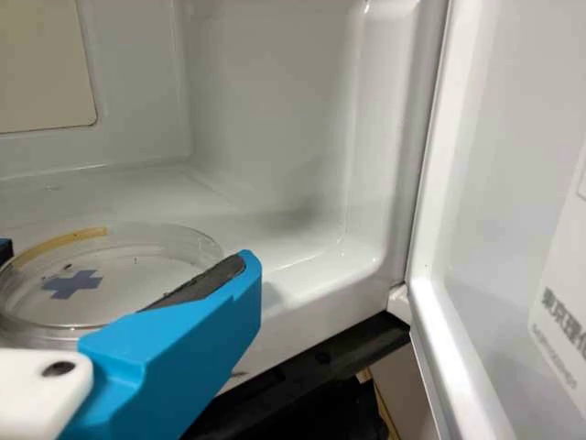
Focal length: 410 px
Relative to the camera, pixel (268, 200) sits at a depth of 11.0 in.
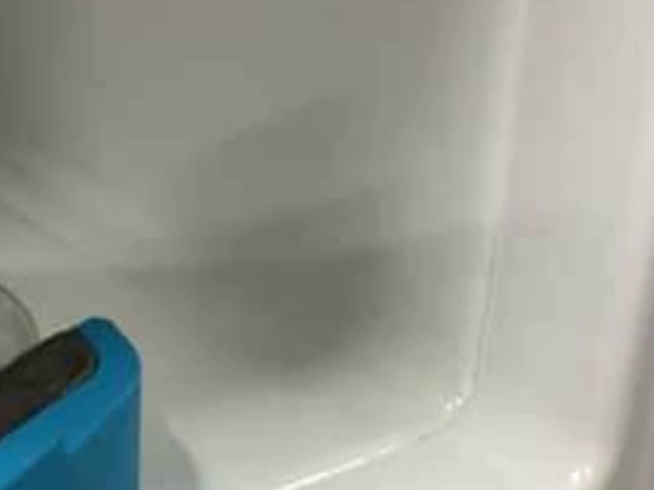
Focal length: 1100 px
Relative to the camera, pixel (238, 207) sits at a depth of 9.0 in.
